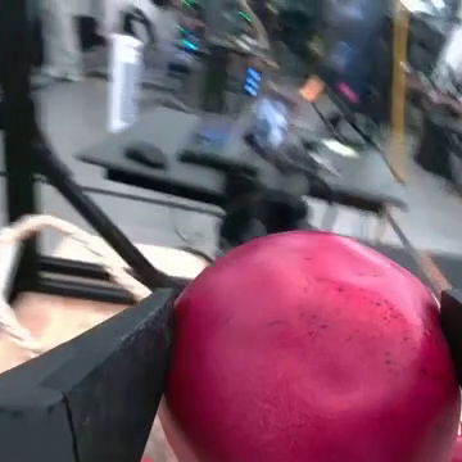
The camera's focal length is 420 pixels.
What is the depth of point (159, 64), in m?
3.858
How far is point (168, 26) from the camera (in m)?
3.709
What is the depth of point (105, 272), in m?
0.677
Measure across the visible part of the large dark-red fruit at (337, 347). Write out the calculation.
Real span: about 6.3 cm
Opposite edges: (175, 347), (447, 347)
Span in the image = 447 - 175 = 272 px
